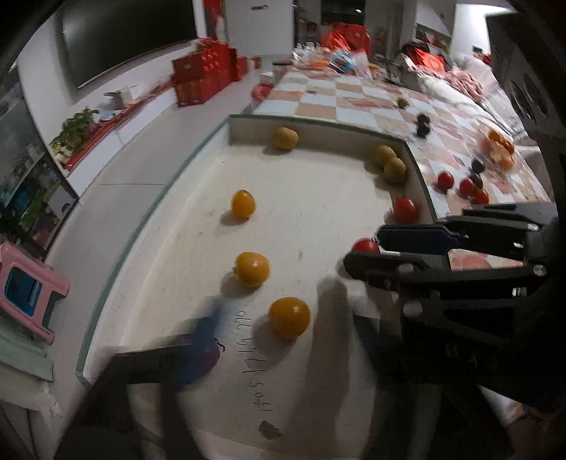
Q1. i need the depth for point (410, 274)
In cm, please.
A1. around 7.8 cm

Q2. How distant is point (342, 245) from point (114, 247) in cm?
A2. around 110.0 cm

Q3. In three-dimensional space, how far apart are point (266, 159) and point (274, 250) in cm?
A3. around 11.3 cm

Q4. what depth is point (266, 159) at
In cm, please.
A4. around 21.6 cm

